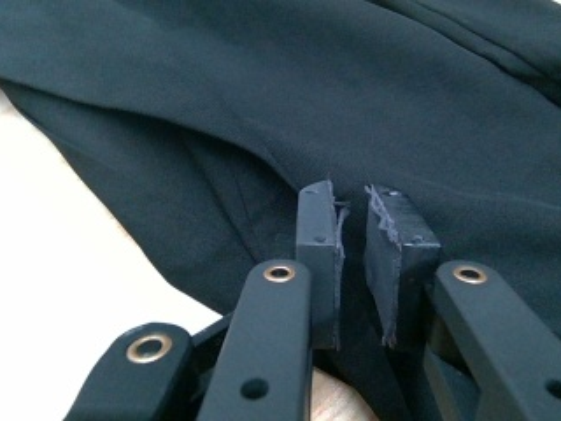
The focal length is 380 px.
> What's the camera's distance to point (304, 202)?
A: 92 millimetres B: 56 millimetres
A
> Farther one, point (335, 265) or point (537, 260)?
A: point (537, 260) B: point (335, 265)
A
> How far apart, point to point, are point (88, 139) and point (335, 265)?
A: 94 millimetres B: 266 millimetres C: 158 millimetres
A
